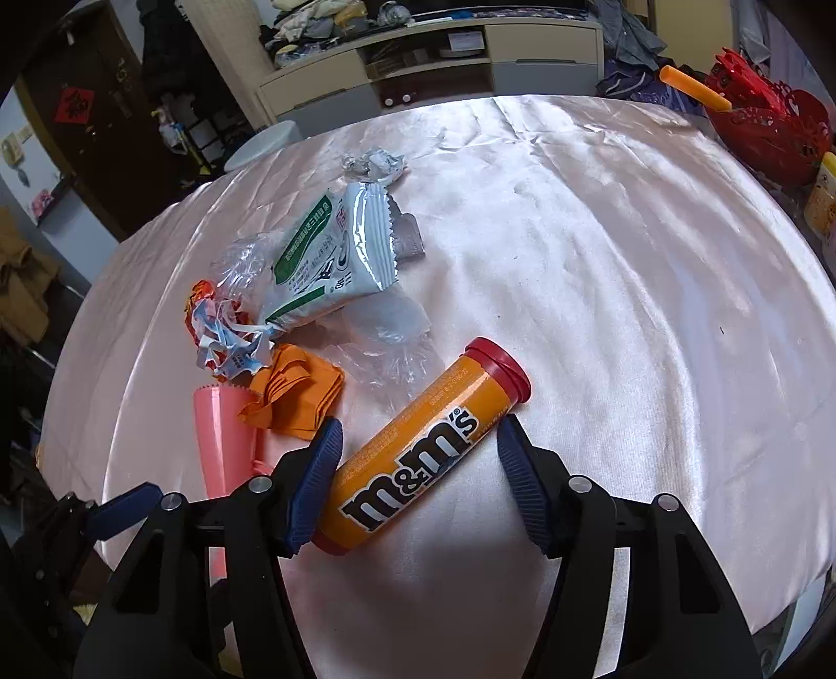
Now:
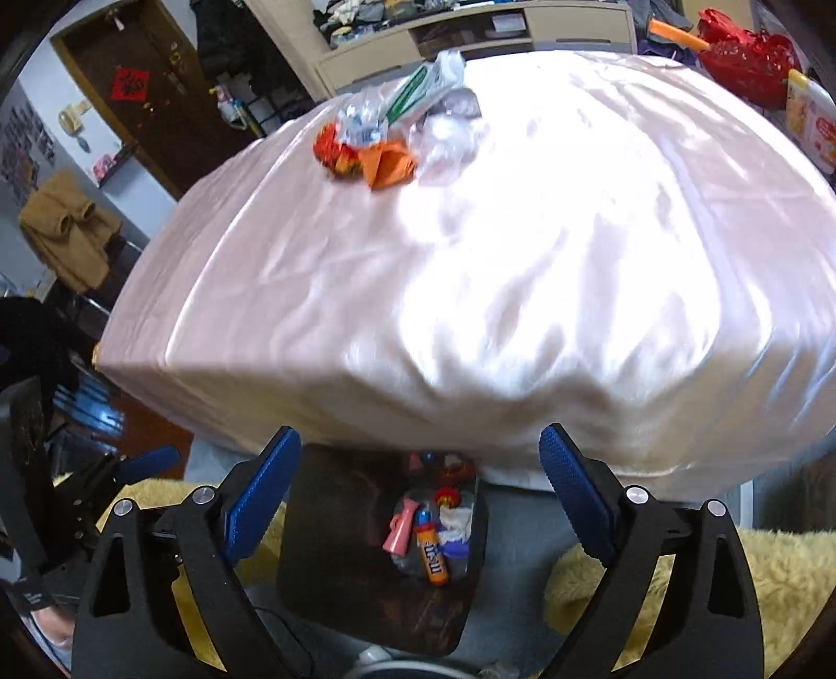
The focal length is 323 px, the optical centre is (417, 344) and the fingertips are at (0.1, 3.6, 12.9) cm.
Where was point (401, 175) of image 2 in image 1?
[311, 423]
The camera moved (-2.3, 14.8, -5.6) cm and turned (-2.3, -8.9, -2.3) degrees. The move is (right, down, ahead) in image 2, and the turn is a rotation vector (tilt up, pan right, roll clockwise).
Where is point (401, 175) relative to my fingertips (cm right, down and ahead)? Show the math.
Match in image 1: (311, 423)
Lens distortion: too large to triangulate
Depth ≈ 19.7 cm
Right of the camera ≈ -1.0 cm
Down from the camera ≈ -11.4 cm
Offset = (right, down, depth) - fingertips = (-1.0, -11.4, 19.7) - (0.1, 3.6, 12.9) = (-1.1, -15.0, 6.8) cm
If I closed now, would that point be between the fingertips? no
